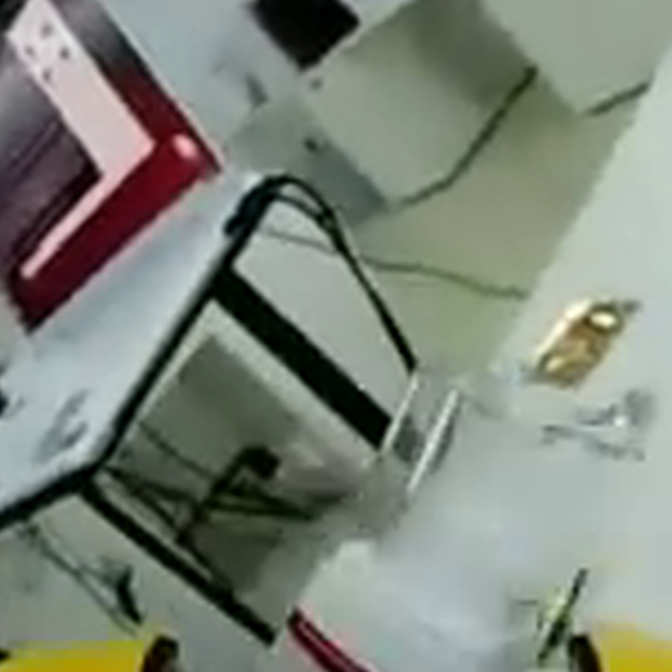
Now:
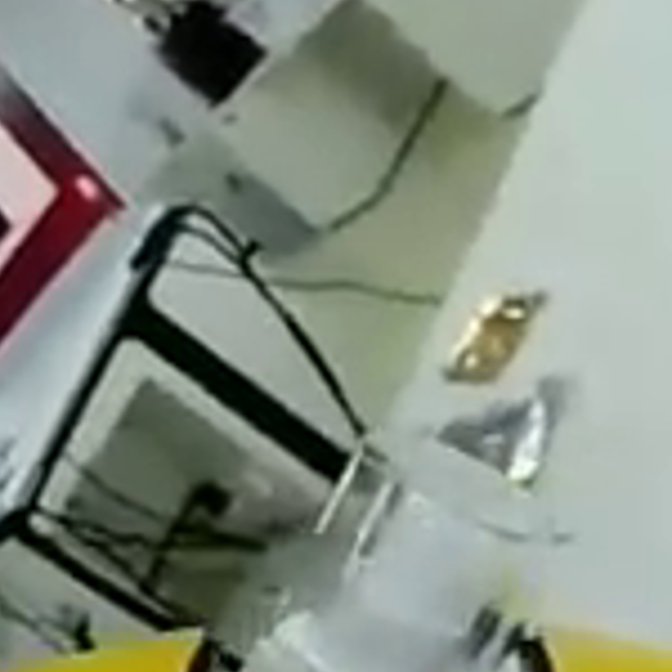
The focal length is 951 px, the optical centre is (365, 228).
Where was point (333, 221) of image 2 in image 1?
[407, 196]
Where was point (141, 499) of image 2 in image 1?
[189, 455]
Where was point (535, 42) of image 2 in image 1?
[634, 46]
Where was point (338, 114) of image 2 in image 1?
[425, 90]
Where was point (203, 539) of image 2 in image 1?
[250, 503]
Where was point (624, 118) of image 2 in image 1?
out of view
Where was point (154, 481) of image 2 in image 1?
[205, 439]
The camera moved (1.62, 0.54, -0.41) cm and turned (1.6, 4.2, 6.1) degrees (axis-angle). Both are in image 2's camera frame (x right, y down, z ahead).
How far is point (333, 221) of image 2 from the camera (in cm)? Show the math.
Match in image 1: (407, 196)
Lens distortion: small
With the camera's turn undone = (407, 196) rotated by (-1.6, -4.2, -6.1) degrees = (335, 222)
Parallax in x = 335 - 333 = 2 px, too small to triangulate
Depth ≈ 406.2 cm
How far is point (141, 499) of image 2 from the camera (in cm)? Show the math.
Match in image 1: (189, 455)
Lens distortion: too large to triangulate
Depth ≈ 213.2 cm
